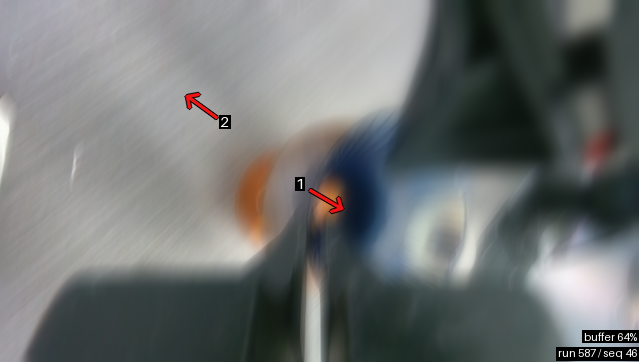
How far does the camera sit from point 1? Close to 0.21 m.
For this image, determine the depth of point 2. About 0.29 m.
